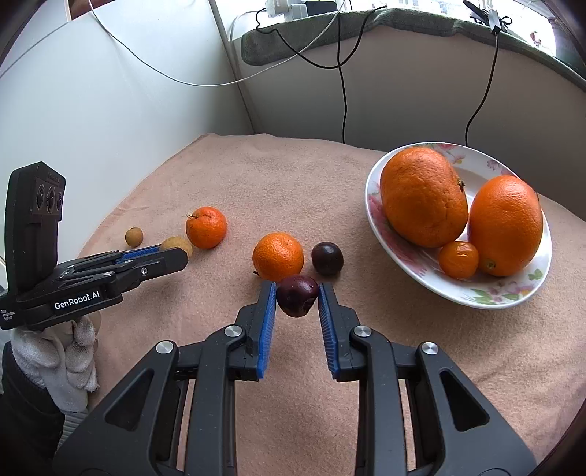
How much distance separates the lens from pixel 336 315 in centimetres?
8.9

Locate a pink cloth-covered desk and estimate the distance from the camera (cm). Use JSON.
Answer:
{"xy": [329, 176], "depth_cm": 23.9}

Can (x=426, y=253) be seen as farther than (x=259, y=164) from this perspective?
No

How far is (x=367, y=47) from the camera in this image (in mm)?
257

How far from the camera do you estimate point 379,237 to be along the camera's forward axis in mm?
137

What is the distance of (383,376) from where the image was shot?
0.174 ft

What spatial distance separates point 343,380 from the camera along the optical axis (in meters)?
0.064

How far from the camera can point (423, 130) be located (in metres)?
0.316

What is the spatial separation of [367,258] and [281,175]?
14.3 cm

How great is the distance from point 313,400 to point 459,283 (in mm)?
115

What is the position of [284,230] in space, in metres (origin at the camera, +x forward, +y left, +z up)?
(0.202, 0.009, 0.001)

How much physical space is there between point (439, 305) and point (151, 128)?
0.484 metres

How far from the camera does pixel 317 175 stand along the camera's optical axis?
0.245m

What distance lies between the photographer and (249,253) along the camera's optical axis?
0.195m

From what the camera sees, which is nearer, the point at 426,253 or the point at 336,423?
the point at 336,423

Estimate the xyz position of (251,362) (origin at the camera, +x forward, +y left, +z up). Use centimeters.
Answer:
(6.6, 1.4, -4.4)

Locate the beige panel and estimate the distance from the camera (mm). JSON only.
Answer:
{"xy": [403, 91], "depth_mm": 286}

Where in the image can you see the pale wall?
(110, 110)

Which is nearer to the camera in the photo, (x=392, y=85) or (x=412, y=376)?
(x=412, y=376)

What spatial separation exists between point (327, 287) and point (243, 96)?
53.3cm
